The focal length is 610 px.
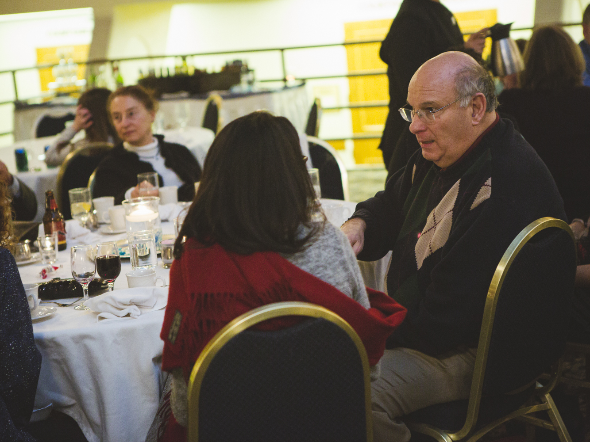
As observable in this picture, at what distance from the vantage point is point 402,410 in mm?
1465

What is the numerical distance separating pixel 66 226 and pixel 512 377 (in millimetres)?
1638

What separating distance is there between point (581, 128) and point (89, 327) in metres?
2.36

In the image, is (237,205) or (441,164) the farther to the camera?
(441,164)

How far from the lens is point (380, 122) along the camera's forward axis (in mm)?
8400

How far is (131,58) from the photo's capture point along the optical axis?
6.63 meters

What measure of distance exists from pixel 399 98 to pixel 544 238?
1.63 metres

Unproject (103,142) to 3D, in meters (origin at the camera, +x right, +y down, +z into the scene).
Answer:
(-1.06, -0.43, 3.34)

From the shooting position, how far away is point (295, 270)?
3.66 feet

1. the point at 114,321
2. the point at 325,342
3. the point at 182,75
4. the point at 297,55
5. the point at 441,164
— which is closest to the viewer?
the point at 325,342

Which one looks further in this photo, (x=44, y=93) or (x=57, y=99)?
(x=44, y=93)

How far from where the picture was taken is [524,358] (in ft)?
4.62

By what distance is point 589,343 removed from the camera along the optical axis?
1874 mm

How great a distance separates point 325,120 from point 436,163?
24.3 ft

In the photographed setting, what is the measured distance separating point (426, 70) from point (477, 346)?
770mm

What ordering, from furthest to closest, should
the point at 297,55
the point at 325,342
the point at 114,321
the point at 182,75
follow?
the point at 297,55 > the point at 182,75 > the point at 114,321 > the point at 325,342

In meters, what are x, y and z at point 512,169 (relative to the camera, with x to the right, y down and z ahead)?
(0.54, -0.13, 1.53)

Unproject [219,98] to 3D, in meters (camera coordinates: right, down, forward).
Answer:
(-0.66, -1.08, 5.32)

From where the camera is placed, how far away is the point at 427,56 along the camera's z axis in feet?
8.99

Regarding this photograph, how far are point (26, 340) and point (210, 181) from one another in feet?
1.90

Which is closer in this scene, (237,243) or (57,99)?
(237,243)

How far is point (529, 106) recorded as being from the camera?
2.92 m

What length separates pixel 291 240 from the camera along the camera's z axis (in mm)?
1147
